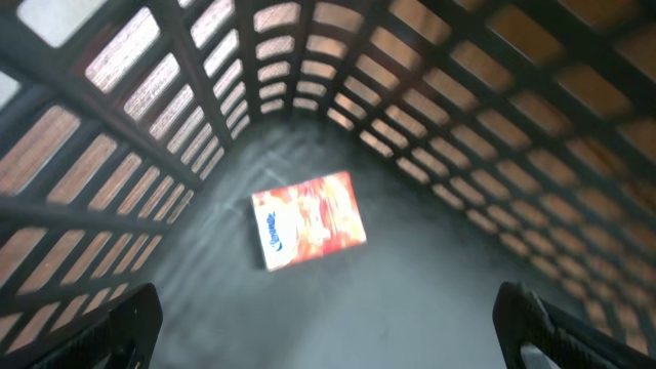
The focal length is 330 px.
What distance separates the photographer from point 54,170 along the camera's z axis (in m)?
0.097

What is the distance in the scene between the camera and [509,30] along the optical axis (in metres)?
0.128

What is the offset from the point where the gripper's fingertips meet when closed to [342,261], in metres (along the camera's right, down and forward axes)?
(0.012, 0.028, 0.171)

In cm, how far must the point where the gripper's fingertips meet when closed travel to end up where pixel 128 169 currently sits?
9.7

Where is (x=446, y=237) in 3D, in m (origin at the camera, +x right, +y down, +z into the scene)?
(0.103, 0.045, 0.290)

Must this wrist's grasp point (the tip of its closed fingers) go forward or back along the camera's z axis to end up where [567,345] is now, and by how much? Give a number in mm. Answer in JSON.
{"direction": "back", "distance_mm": 29}

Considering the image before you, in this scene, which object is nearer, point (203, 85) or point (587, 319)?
point (203, 85)

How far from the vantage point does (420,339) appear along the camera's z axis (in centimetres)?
27.4

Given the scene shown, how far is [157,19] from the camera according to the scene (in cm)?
10.1

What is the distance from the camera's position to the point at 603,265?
236mm

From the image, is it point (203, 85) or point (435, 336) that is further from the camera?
point (435, 336)

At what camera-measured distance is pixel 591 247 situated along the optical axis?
22.4cm

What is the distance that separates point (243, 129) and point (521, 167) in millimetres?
189

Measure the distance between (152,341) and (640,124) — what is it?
19.0 cm

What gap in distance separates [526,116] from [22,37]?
0.605 feet

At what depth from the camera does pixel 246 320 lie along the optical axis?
0.243 m

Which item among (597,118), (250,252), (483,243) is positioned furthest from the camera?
(483,243)

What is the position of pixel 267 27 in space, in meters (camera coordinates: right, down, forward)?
(-0.030, -0.076, 0.160)

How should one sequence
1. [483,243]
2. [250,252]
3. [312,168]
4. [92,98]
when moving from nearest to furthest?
1. [92,98]
2. [250,252]
3. [312,168]
4. [483,243]

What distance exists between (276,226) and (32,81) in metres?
0.167

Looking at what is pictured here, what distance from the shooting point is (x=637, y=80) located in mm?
118

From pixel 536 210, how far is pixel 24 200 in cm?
26.2

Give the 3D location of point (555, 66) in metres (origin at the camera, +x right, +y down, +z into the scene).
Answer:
(0.090, -0.047, 0.131)

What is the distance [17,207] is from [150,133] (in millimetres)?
51

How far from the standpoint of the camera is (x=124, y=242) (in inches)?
6.81

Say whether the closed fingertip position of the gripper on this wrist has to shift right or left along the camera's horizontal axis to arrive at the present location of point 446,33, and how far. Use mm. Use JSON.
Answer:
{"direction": "right", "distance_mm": 52}

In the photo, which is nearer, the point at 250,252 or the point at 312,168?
the point at 250,252
